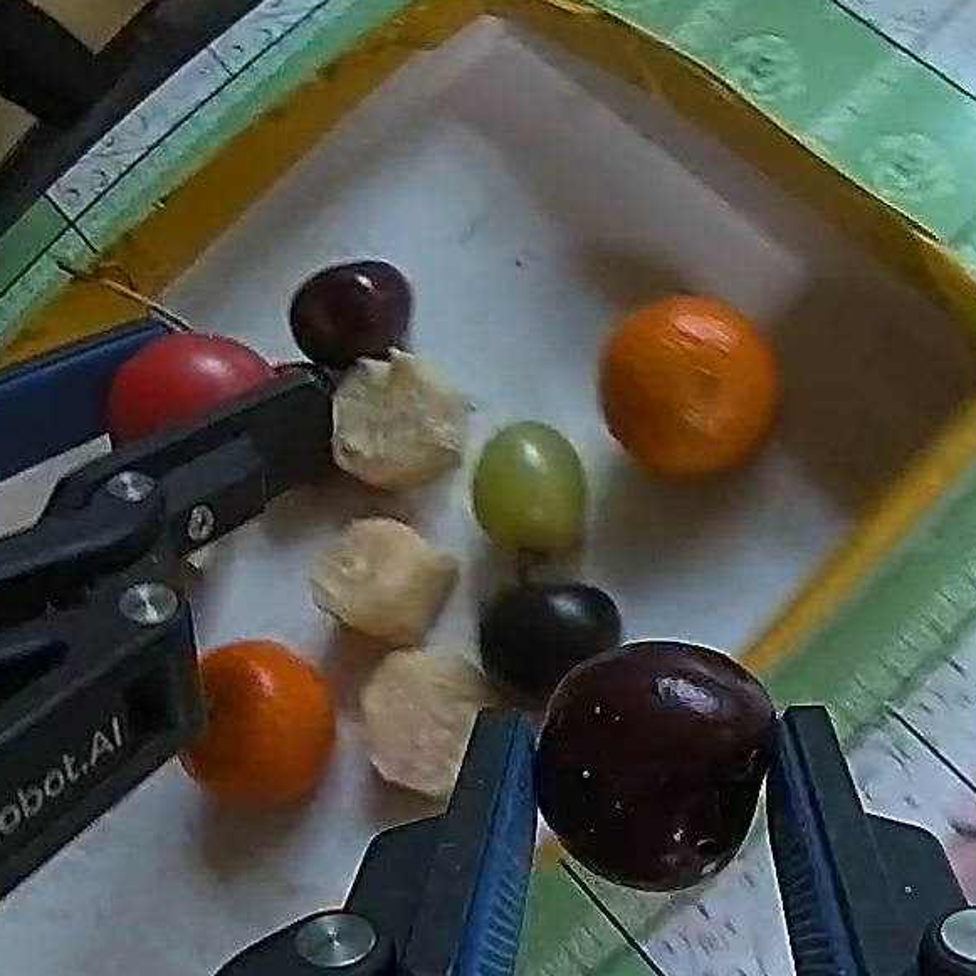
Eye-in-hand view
If the robot picked up the red tomato at column 180, row 373, it would carry it to the orange at column 684, row 373 by moving it to the right in the frame.
For the dark round cherry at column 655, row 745 versus the orange at column 684, row 373 in the camera frame, the vertical direction is down.
To get to the spot where the red tomato at column 180, row 373 is, the dark round cherry at column 655, row 745 should go, by the camera's axes, 8 centimeters left, 5 centimeters up and 5 centimeters forward.
Compared with the dark round cherry, the orange at column 684, row 373 is, in distance from the camera, farther.
